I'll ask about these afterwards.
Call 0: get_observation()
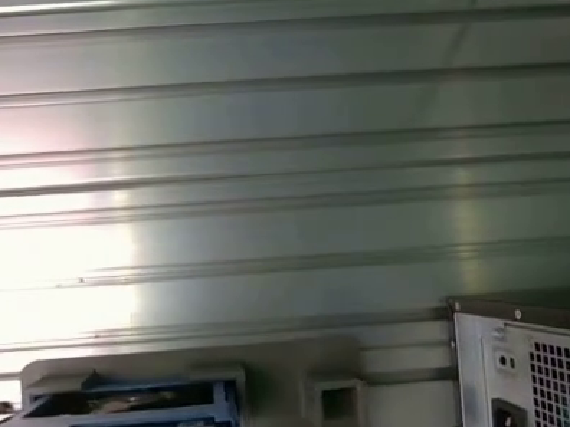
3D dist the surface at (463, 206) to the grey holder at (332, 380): 0.15 m
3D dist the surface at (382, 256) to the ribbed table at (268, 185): 0.09 m
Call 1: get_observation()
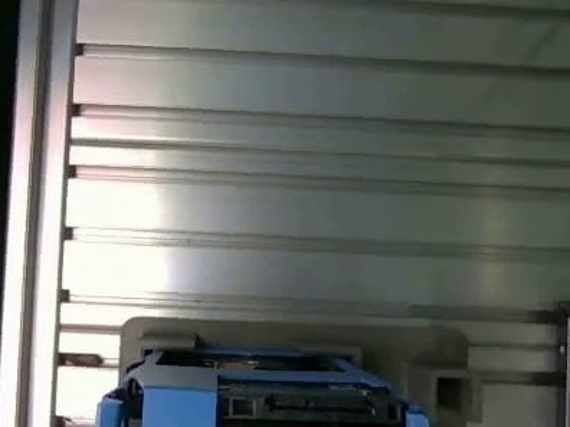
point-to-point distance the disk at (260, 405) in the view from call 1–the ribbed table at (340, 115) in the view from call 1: 0.23 m
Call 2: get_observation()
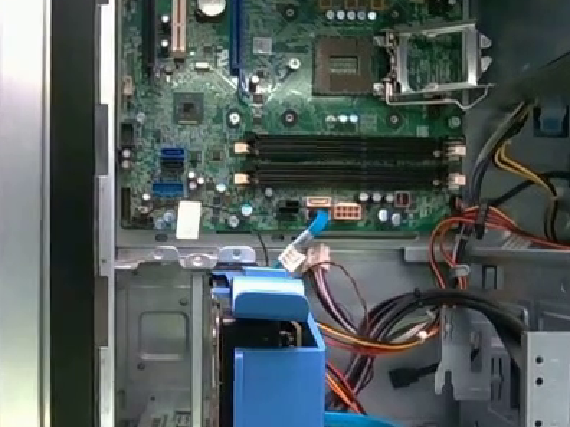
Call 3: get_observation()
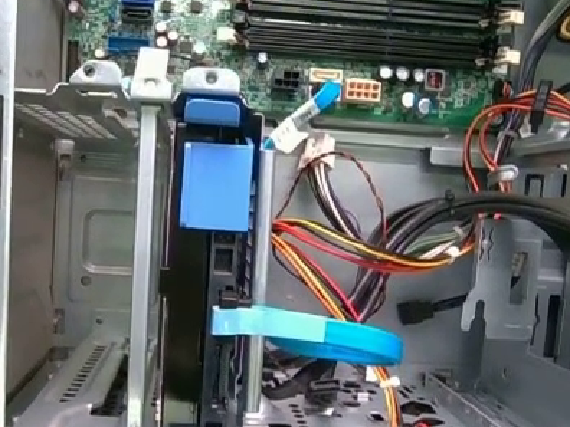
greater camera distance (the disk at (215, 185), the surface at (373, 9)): the surface at (373, 9)
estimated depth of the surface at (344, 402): 0.30 m
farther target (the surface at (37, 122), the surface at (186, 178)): the surface at (37, 122)
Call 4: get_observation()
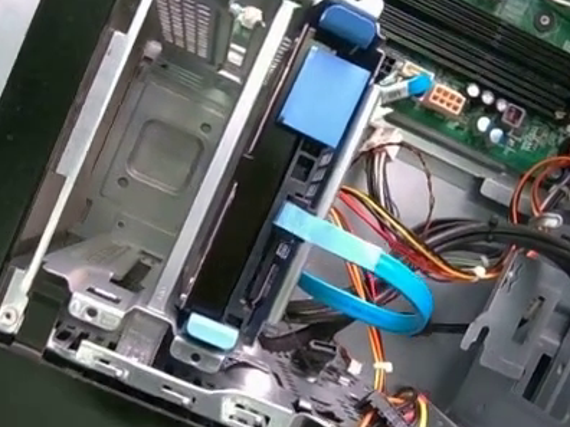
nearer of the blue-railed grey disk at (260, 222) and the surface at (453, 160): the blue-railed grey disk at (260, 222)
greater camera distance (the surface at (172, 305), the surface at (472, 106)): the surface at (472, 106)
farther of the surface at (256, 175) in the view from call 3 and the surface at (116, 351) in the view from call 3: the surface at (116, 351) in the view from call 3
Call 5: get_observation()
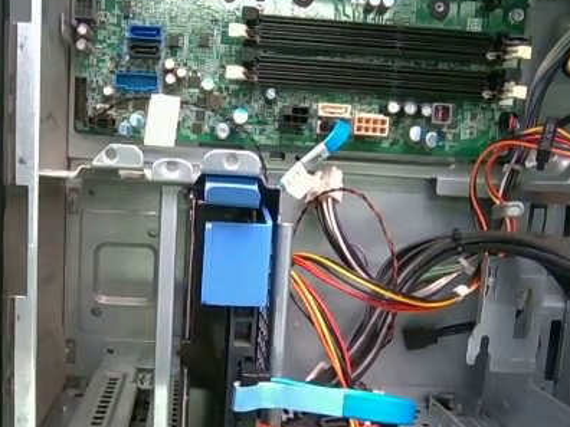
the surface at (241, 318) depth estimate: 0.18 m
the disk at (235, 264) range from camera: 0.18 m
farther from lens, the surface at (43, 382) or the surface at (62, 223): the surface at (62, 223)
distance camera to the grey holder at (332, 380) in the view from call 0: 0.33 m
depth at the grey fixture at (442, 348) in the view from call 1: 0.37 m
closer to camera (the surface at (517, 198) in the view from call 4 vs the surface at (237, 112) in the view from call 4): the surface at (237, 112) in the view from call 4
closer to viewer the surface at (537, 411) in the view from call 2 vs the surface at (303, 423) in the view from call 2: the surface at (303, 423) in the view from call 2
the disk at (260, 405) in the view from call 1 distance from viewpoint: 0.20 m
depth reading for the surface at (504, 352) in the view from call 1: 0.38 m
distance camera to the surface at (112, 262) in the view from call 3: 0.32 m
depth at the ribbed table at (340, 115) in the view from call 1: 0.38 m
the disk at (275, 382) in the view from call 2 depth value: 0.12 m
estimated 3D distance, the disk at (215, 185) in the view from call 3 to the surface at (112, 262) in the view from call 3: 0.17 m
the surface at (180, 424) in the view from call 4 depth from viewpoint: 0.16 m
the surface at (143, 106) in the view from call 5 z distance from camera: 0.30 m
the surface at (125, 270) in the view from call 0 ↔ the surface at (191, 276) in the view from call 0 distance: 0.04 m
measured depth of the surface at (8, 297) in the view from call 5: 0.15 m
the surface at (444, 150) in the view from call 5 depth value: 0.33 m
